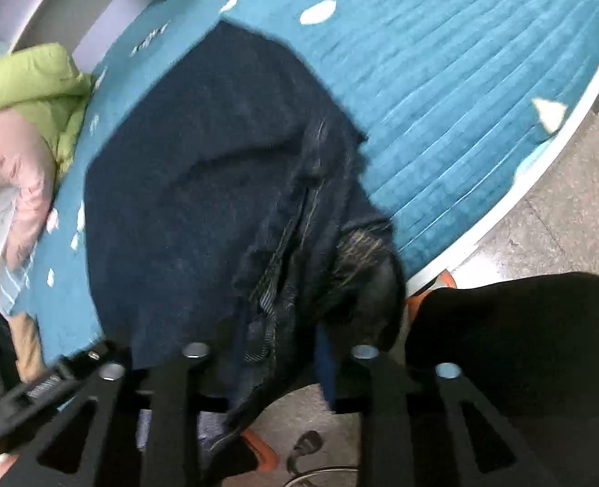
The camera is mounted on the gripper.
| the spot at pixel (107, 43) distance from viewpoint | 27.7 inches |
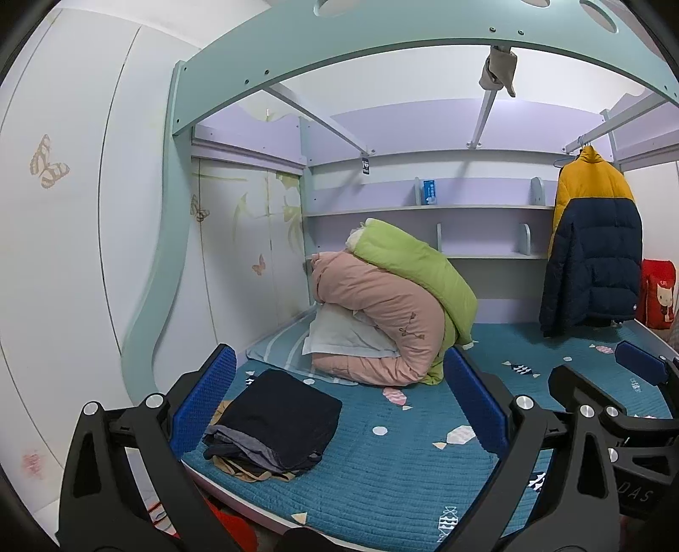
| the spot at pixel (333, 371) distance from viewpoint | 35.5 inches |
